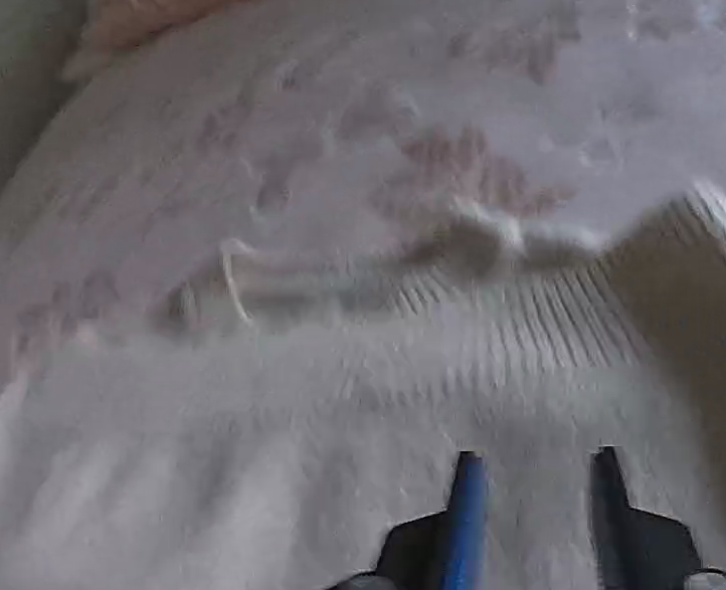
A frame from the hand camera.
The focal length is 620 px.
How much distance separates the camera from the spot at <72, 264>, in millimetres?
around 548 millimetres
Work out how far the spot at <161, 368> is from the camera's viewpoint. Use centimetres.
around 37.4 centimetres
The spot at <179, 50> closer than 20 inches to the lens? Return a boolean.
false
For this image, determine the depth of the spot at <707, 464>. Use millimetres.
around 178 millimetres
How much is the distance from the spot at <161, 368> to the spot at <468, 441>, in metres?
around 0.220 metres
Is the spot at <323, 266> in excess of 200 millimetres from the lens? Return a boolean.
true
